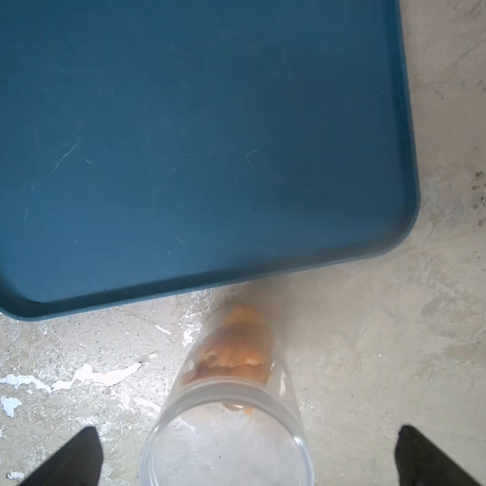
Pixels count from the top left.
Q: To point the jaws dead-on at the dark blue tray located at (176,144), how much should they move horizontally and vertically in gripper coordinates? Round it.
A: The sideways and vertical offset from the gripper's axis to the dark blue tray located at (176,144) is 0.05 meters to the left and 0.07 meters up.
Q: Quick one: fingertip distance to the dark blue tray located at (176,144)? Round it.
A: From the end effector fingertips to the dark blue tray located at (176,144) it is 0.18 meters.
